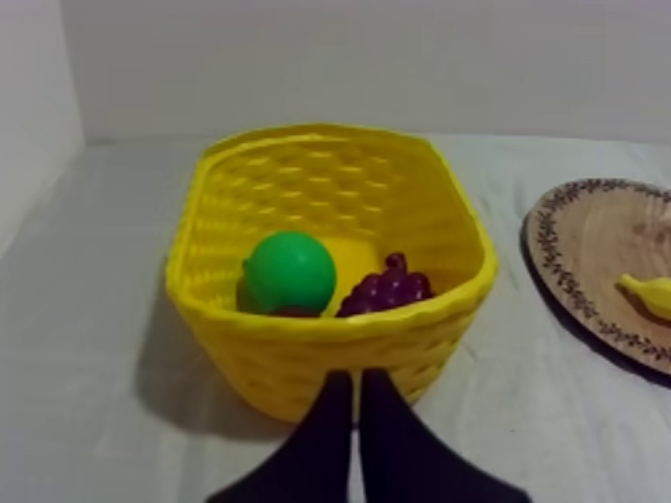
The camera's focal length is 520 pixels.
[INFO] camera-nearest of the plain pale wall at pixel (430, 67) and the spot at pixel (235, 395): the spot at pixel (235, 395)
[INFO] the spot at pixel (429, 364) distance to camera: 29.7 centimetres
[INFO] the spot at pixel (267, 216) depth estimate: 44.7 centimetres
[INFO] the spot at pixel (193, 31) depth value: 59.2 centimetres
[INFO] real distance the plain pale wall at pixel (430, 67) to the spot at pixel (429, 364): 45.0 centimetres
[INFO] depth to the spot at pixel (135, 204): 54.5 centimetres
